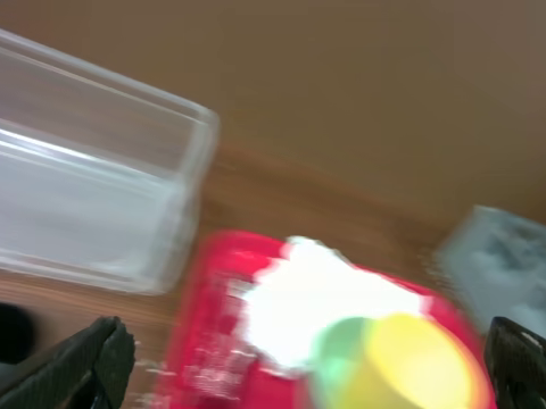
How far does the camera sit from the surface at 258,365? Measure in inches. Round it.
11 inches

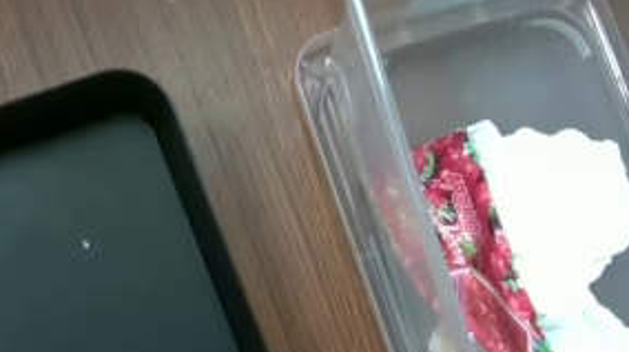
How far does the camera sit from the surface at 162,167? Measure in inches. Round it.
14 inches

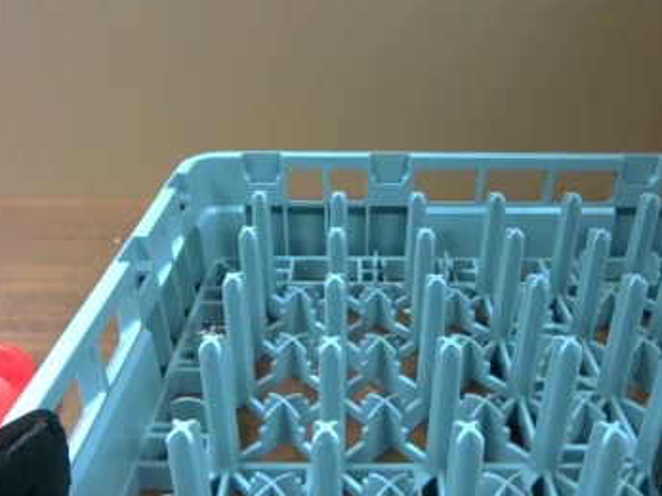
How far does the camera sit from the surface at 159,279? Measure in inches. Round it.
15 inches

